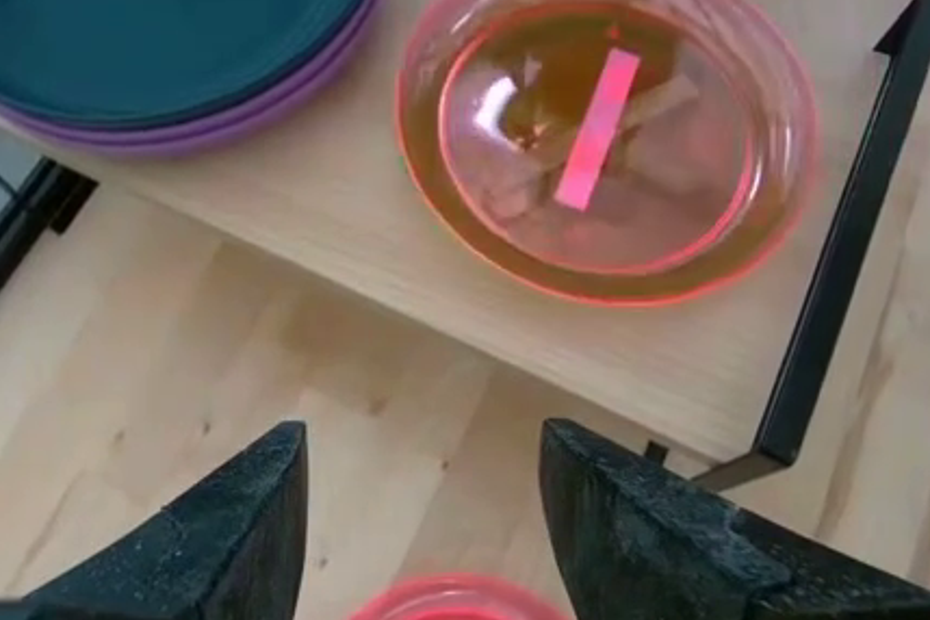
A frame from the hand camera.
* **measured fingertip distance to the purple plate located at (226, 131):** 19.8cm.
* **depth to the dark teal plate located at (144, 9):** 29.0cm.
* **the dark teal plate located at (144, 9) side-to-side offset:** Left by 10.7cm.
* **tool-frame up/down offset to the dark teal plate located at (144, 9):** Up by 8.1cm.
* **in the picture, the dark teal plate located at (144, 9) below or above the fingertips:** Above.
